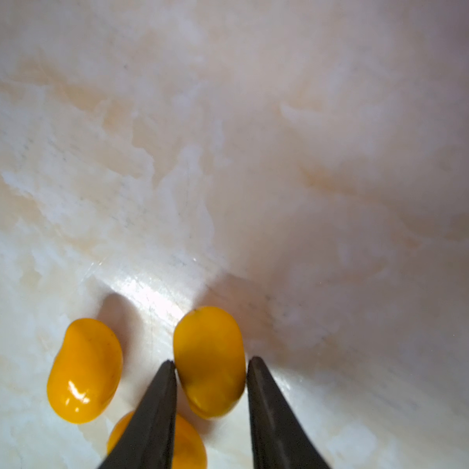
Query: Please say whether the yellow-orange tomato at x=87, y=367 is too wide for gripper fingers that open to 50 millimetres.
Result: No.
Query: Someone wants to drag the small yellow tomato at x=188, y=455 to the yellow-orange tomato at x=87, y=367. Do they drag it right or left in the picture?
Result: Left.
Query: To get to the yellow-orange tomato at x=87, y=367, what vertical direction in the photo does the small yellow tomato at x=188, y=455 need to move in?
Result: Up.
